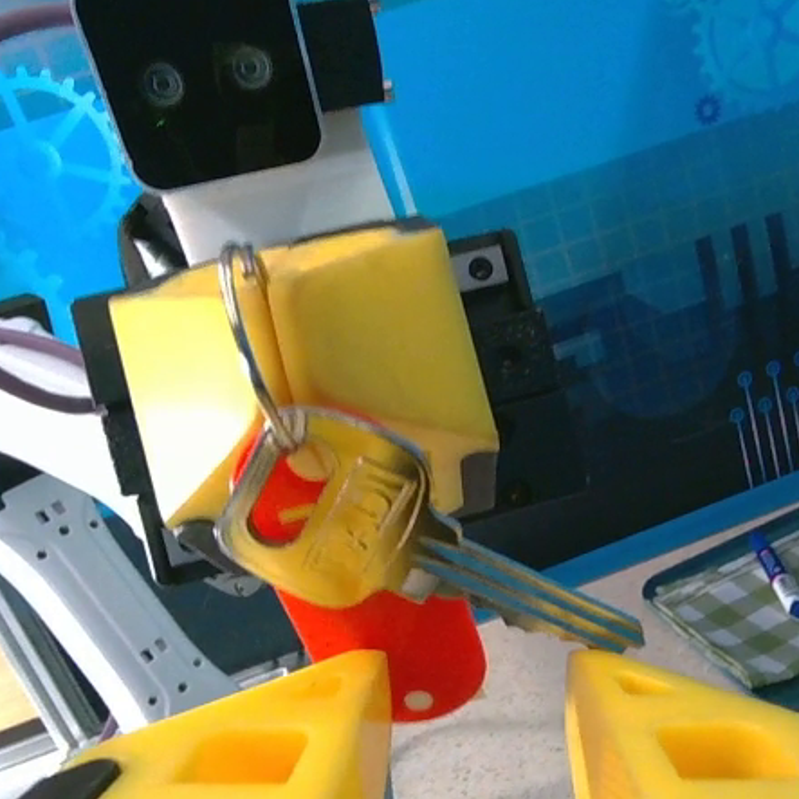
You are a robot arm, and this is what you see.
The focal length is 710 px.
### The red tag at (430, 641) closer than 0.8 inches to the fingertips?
Yes

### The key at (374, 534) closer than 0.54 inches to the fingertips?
No

